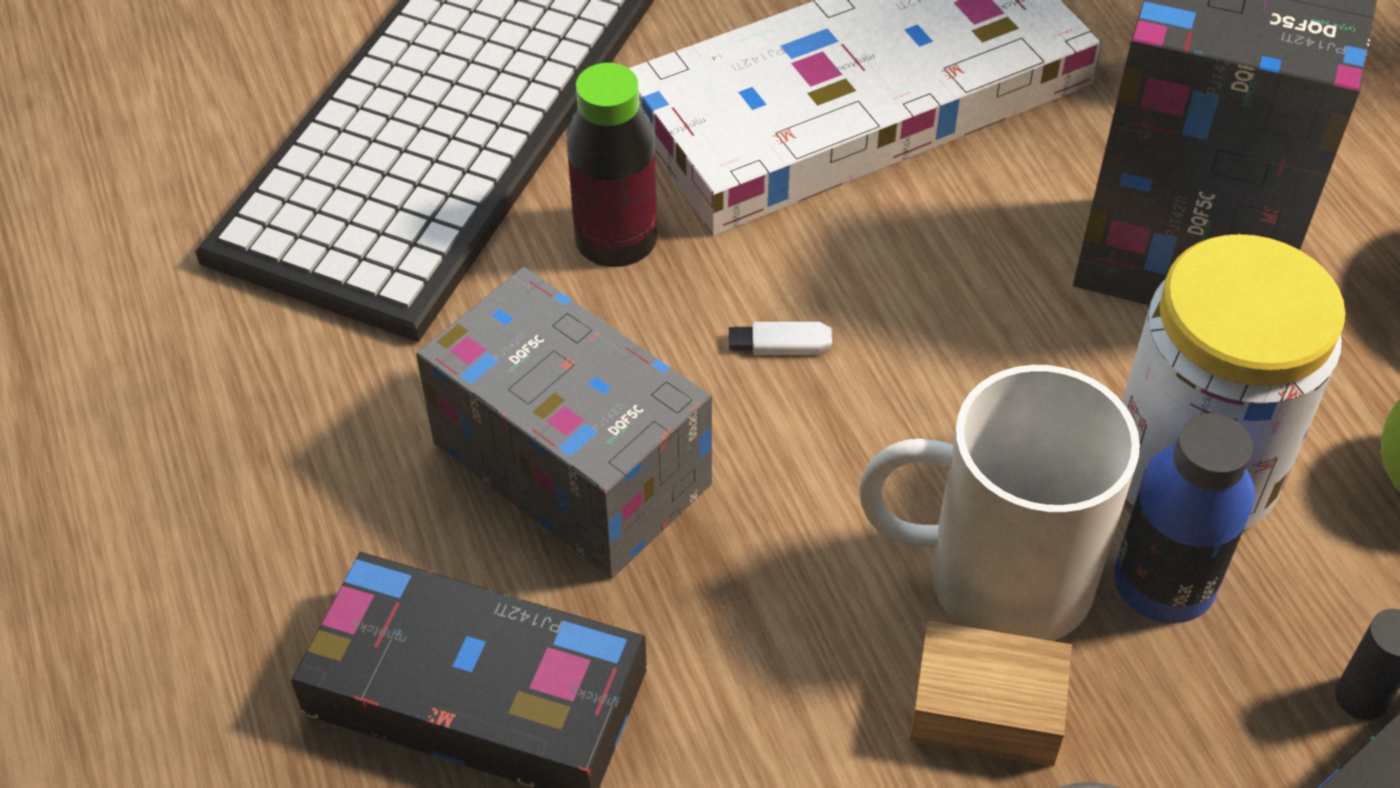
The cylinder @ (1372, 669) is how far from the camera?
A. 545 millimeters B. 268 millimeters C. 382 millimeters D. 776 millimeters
D
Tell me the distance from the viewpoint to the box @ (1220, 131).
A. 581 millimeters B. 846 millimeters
B
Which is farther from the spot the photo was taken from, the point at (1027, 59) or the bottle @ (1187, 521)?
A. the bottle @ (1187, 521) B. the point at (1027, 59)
B
